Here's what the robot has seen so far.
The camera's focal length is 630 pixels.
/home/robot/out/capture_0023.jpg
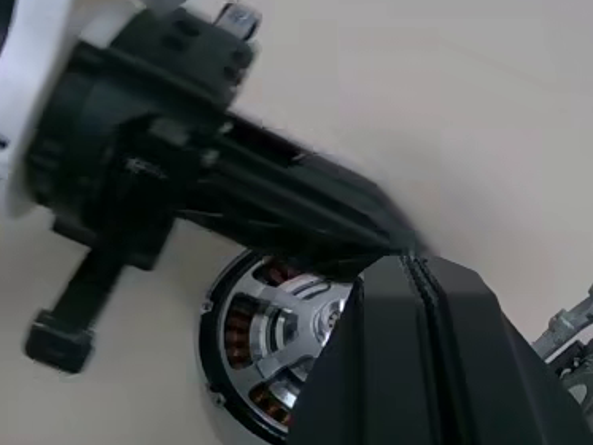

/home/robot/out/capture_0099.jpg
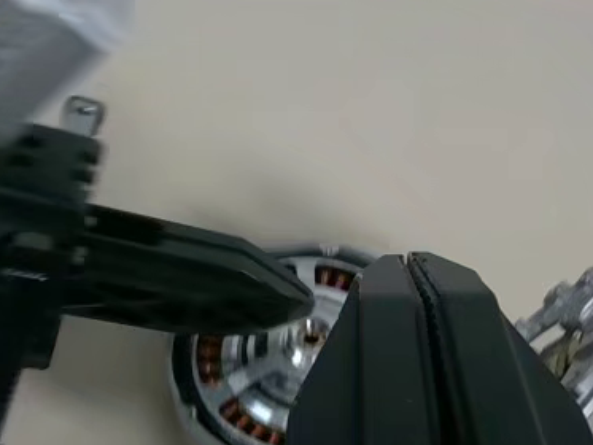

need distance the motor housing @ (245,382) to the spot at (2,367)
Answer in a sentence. The Euclidean distance from the motor housing @ (245,382) to the spot at (2,367) measures 73 millimetres.
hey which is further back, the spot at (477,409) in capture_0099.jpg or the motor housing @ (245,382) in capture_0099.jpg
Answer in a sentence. Depth comparison of the spot at (477,409) in capture_0099.jpg and the motor housing @ (245,382) in capture_0099.jpg: the farther is the motor housing @ (245,382) in capture_0099.jpg.
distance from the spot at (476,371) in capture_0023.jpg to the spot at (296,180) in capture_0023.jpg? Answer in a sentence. The actual distance between the spot at (476,371) in capture_0023.jpg and the spot at (296,180) in capture_0023.jpg is close to 97 millimetres.
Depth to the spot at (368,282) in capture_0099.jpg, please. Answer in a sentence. The spot at (368,282) in capture_0099.jpg sits 82 millimetres from the camera.
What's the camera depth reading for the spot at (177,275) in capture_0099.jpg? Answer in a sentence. Judging by eye, the spot at (177,275) in capture_0099.jpg is 183 millimetres from the camera.
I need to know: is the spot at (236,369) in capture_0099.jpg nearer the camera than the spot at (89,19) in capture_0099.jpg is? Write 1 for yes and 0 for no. 0
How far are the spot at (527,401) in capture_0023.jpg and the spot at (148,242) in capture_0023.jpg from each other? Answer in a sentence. A string stretched from the spot at (527,401) in capture_0023.jpg to the spot at (148,242) in capture_0023.jpg would measure 114 millimetres.
